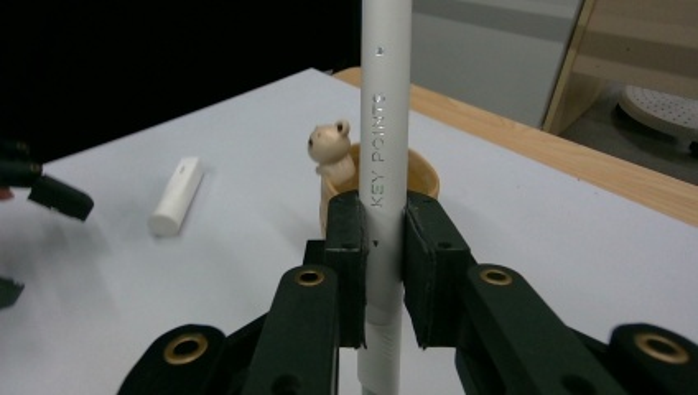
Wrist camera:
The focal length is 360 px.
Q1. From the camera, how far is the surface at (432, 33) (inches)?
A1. 58.9 in

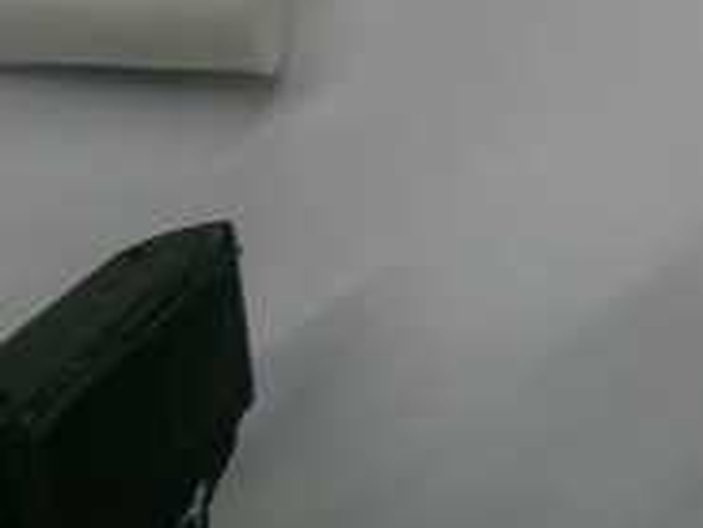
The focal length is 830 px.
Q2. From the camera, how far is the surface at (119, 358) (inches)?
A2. 2.9 in

